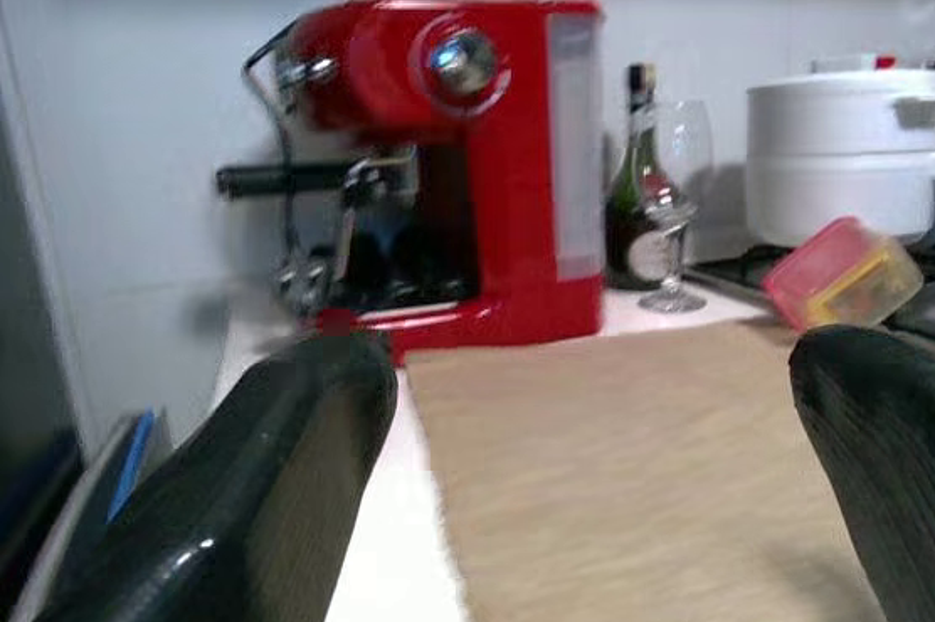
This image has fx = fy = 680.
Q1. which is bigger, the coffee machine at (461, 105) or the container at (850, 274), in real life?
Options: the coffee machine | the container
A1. the coffee machine

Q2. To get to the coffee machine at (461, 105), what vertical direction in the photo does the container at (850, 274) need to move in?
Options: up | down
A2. up

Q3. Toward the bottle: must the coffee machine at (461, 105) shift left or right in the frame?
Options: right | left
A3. right

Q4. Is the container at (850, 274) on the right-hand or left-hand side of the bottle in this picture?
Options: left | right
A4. right

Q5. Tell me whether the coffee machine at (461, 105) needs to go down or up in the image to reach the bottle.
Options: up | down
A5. down

